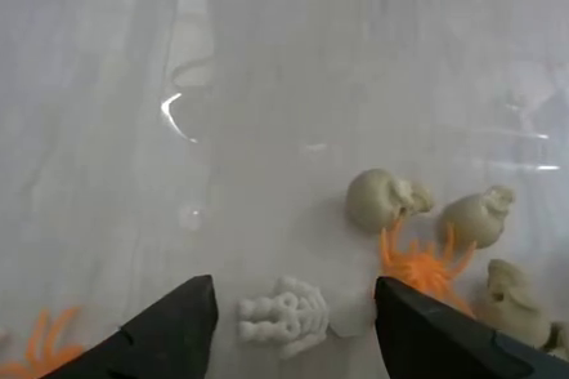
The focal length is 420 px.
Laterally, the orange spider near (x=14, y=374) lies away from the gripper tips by 6.6 centimeters left.
